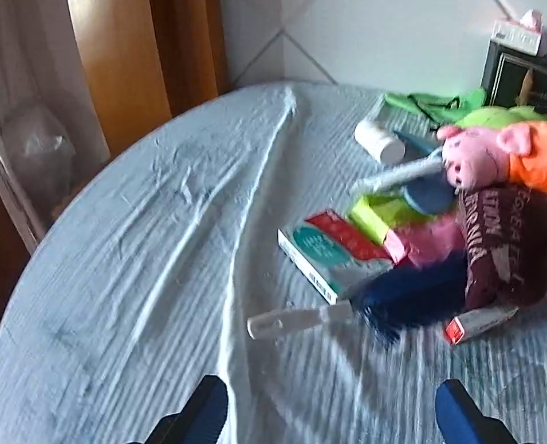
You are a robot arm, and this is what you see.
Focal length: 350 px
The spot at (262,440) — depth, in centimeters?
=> 22.7
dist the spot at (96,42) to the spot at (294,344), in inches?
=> 36.2
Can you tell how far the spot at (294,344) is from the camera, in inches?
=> 11.4
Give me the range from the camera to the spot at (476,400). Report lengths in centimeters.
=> 22.5
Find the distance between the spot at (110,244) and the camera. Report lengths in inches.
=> 16.6
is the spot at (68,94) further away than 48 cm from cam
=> yes
